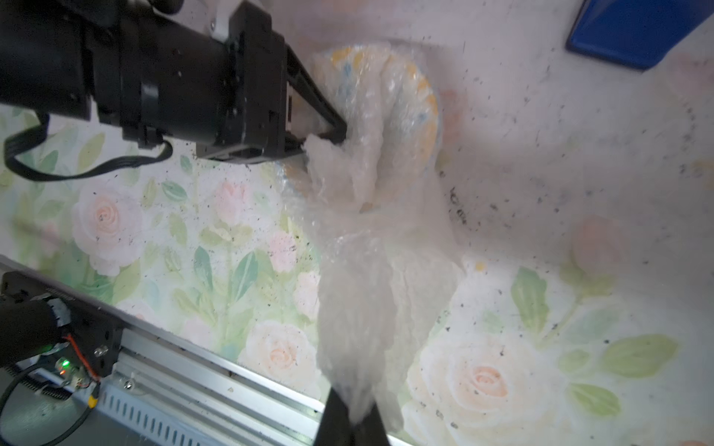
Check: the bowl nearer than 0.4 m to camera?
Yes
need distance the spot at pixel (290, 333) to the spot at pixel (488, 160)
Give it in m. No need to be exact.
0.24 m
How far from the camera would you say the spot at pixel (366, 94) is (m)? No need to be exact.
0.19 m
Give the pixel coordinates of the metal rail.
(216, 385)
